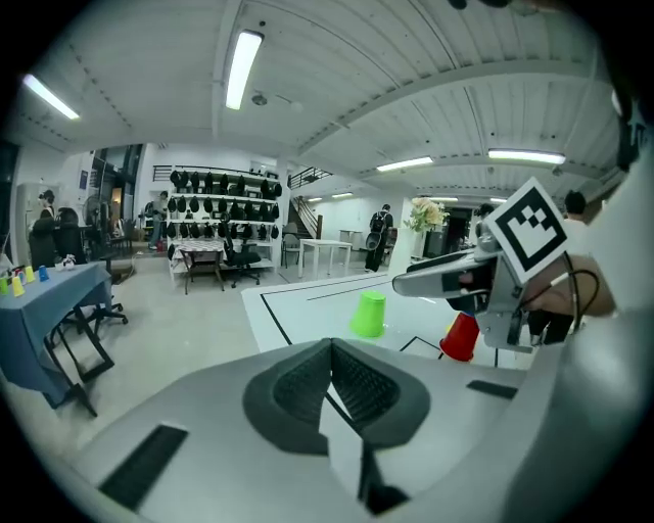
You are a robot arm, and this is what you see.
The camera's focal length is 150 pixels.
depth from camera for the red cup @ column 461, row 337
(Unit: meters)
Around 0.205m
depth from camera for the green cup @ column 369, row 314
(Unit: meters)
Around 0.271m
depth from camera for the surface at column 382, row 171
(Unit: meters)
Around 3.812m
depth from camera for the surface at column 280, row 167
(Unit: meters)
Around 3.099m
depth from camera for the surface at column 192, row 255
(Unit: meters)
Around 2.005m
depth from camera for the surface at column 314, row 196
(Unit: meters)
Around 5.415m
